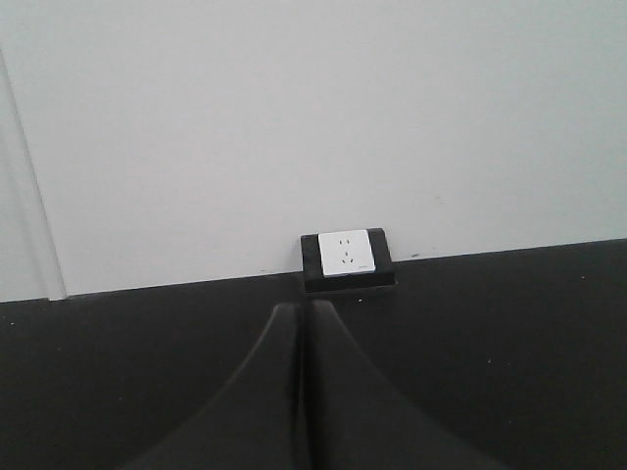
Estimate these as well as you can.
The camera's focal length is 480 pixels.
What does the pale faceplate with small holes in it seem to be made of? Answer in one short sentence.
It seems to be made of plastic.
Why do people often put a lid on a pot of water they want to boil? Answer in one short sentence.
A lid traps heat, so the water boils faster.
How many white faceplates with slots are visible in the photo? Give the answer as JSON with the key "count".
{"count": 1}
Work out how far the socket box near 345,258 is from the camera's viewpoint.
I'd say 787 millimetres.
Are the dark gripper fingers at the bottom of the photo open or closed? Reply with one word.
Closed
